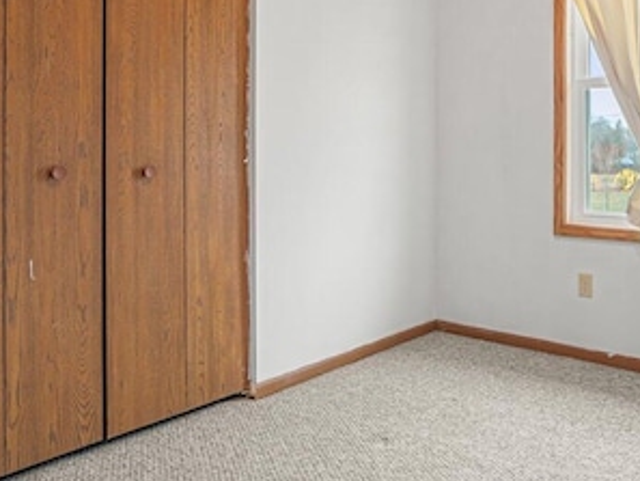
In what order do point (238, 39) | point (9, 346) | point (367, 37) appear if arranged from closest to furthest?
point (9, 346)
point (238, 39)
point (367, 37)

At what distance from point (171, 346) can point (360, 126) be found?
144cm

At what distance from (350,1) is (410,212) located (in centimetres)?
123

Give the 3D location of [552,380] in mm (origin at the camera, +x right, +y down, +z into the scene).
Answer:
(1109, 660, 3098)

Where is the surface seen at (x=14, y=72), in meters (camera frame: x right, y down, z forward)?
(-0.97, -0.55, 2.25)

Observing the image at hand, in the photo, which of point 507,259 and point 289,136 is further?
point 507,259

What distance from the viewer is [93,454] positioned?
2568 millimetres

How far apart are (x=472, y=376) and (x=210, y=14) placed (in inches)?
80.2

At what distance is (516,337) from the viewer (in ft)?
11.9

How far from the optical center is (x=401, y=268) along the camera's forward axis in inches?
149

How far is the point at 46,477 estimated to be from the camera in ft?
7.87

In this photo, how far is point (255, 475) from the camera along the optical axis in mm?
2329

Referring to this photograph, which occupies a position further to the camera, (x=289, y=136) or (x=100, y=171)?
(x=289, y=136)

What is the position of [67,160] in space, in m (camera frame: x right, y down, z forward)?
(-0.85, -0.29, 2.41)

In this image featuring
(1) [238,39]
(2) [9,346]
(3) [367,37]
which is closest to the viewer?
(2) [9,346]

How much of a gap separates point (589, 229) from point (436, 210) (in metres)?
0.98

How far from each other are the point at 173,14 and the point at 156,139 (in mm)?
497

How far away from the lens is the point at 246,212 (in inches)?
117

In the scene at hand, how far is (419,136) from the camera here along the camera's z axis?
150 inches

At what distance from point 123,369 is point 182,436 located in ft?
1.09

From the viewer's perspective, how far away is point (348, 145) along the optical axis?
3.38m

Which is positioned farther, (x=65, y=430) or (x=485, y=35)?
(x=485, y=35)

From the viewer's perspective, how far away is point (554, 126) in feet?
11.0
